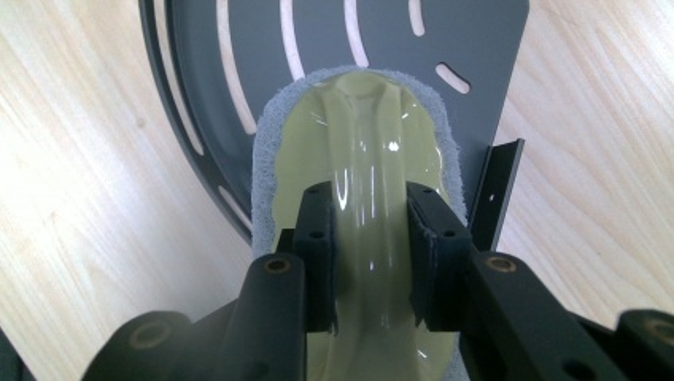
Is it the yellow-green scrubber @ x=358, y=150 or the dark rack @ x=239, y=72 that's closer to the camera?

Looks like the yellow-green scrubber.

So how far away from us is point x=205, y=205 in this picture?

It's roughly 21.9 centimeters from the lens.

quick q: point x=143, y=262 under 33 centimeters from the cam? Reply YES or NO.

YES

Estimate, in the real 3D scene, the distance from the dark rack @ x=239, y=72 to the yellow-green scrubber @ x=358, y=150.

My estimate is 15.3 centimeters.

